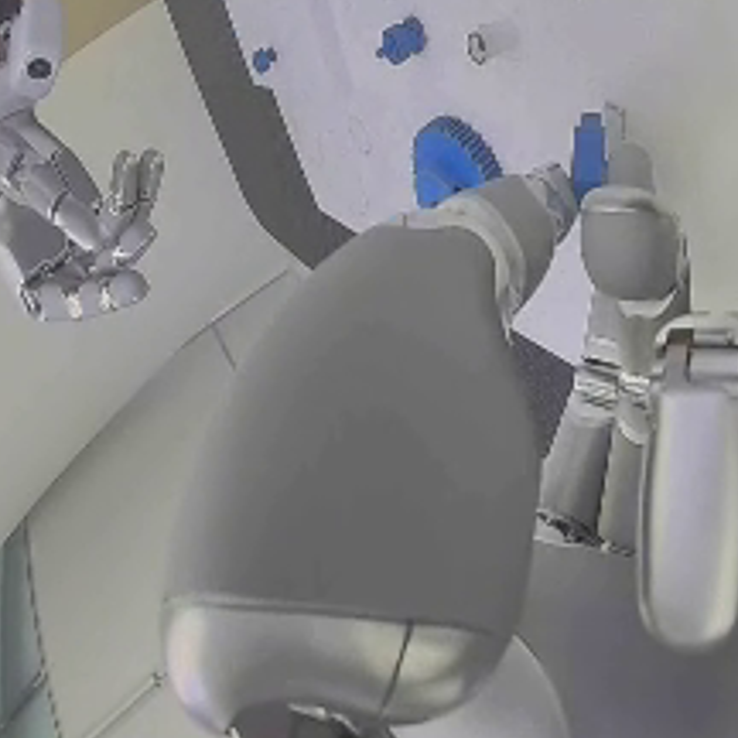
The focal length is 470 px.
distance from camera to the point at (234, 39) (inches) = 15.8
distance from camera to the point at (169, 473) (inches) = 54.6
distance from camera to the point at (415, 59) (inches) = 7.5
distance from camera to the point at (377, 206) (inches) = 12.6
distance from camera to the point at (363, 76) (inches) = 9.3
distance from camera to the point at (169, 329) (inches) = 63.7
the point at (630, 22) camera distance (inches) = 3.8
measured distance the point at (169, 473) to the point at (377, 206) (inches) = 50.4
